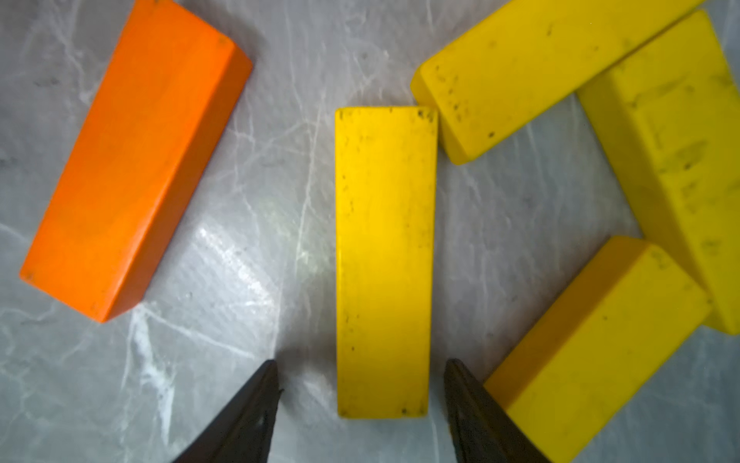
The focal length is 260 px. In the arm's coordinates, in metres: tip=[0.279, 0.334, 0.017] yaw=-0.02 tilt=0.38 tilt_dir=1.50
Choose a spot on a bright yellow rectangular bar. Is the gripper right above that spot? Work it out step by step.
Bright yellow rectangular bar: pixel (661, 105)
Spot straight below the gripper: (363, 374)
Offset right in the image ≈ 0.085 m
Offset up in the image ≈ 0.086 m
Image right, in the arm's axes = (cos(yaw), sin(yaw)) = (cos(-0.02), sin(-0.02)) = (1.000, -0.020)
Image up, in the arm's axes = (-sin(yaw), cos(yaw)) = (0.020, 1.000)
Move = offset right * image right + offset up * image up = 0.085 * (1.000, -0.020) + 0.086 * (0.020, 1.000) = (0.087, 0.084) m
New position = tip + move = (0.279, 0.334) + (0.087, 0.084) = (0.366, 0.418) m
Distance to move = sqrt(0.087^2 + 0.084^2) = 0.121 m
Lined up (within 0.02 m)? 0.121 >= 0.02, so no
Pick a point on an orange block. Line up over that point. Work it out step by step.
Orange block: pixel (178, 70)
Spot straight below the gripper: (363, 374)
Offset right in the image ≈ -0.054 m
Offset up in the image ≈ 0.093 m
Image right, in the arm's axes = (cos(yaw), sin(yaw)) = (cos(-0.02), sin(-0.02)) = (1.000, -0.020)
Image up, in the arm's axes = (-sin(yaw), cos(yaw)) = (0.020, 1.000)
Move = offset right * image right + offset up * image up = -0.054 * (1.000, -0.020) + 0.093 * (0.020, 1.000) = (-0.052, 0.094) m
New position = tip + move = (0.279, 0.334) + (-0.052, 0.094) = (0.227, 0.428) m
Distance to move = sqrt((-0.052)^2 + 0.094^2) = 0.107 m
Lined up to begin with (within 0.02 m)? 0.107 >= 0.02, so no
